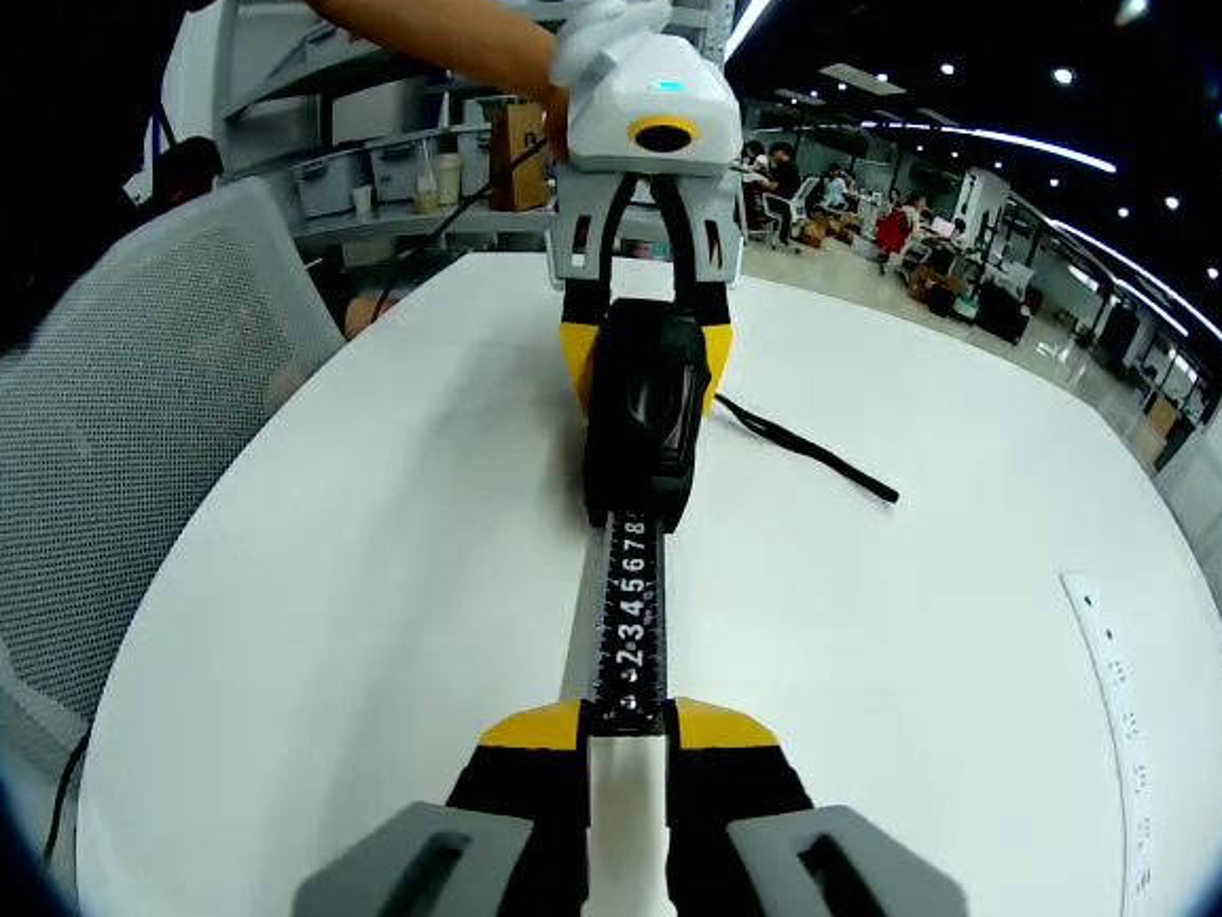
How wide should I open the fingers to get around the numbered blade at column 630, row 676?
About 2.0 centimeters.

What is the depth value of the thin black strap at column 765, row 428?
About 26.6 centimeters.

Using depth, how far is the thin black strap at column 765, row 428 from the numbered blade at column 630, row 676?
About 18.8 centimeters.

